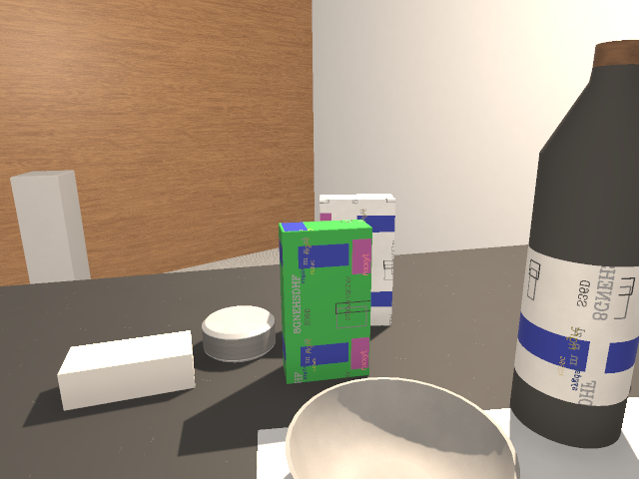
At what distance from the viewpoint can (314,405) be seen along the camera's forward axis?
343mm

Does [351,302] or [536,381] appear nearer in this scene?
[536,381]

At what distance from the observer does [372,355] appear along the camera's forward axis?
49.9cm

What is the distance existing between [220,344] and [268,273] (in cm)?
30.0

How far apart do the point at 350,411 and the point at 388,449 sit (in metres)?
0.041

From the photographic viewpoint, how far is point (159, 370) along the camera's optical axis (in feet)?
1.395

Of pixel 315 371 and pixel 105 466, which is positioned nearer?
pixel 105 466

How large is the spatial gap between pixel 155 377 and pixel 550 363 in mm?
356

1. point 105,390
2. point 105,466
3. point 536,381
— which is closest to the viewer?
point 105,466

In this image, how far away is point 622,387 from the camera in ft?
1.130

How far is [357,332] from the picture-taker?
445 millimetres

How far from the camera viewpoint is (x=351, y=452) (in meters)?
0.343

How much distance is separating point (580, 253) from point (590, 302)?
0.038m

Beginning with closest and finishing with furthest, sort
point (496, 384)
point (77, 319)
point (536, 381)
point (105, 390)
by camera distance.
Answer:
1. point (536, 381)
2. point (105, 390)
3. point (496, 384)
4. point (77, 319)

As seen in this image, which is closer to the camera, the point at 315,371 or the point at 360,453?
the point at 360,453

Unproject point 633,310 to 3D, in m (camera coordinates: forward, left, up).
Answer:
(0.326, -0.234, -0.053)

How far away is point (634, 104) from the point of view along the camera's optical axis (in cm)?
30.4

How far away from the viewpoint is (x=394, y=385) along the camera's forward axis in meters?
0.370

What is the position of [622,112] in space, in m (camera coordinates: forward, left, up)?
(0.303, -0.210, 0.088)

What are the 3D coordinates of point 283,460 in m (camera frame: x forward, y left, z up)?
(0.345, 0.029, -0.175)

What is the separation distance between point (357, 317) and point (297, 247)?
9.8 centimetres

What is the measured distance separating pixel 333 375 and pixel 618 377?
0.811 feet

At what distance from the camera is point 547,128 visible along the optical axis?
2587 millimetres
